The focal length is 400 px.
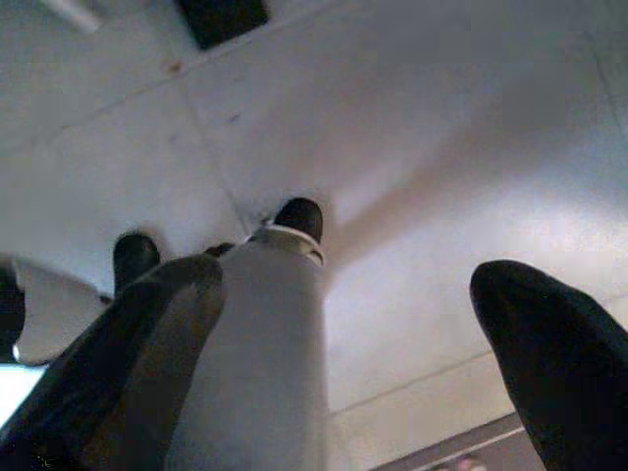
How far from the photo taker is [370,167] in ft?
1.967

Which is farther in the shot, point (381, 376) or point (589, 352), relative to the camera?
point (381, 376)

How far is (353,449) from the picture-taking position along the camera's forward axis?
26.34 inches

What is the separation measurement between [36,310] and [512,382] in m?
0.377

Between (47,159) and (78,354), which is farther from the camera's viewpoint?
(47,159)

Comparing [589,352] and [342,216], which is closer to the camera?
[589,352]

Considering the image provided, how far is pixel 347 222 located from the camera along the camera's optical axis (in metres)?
0.611

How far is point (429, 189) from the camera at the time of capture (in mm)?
606

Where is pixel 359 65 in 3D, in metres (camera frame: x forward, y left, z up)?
(0.578, -0.066, 0.239)

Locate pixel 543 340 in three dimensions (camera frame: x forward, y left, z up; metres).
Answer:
(0.076, -0.044, -0.021)

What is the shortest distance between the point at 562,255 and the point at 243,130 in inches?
21.01

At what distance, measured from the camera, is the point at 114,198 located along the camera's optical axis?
600mm

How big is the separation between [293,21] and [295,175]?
0.217 metres

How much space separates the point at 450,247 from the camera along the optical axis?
2.035ft

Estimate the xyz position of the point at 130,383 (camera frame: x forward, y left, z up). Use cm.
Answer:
(6.1, 2.8, -2.4)

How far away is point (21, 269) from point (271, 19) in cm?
44.4

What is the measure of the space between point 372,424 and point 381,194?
0.381 metres

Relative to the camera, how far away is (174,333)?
76mm

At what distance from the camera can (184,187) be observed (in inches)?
23.61

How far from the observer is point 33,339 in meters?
0.329

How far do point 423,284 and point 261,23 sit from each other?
456mm
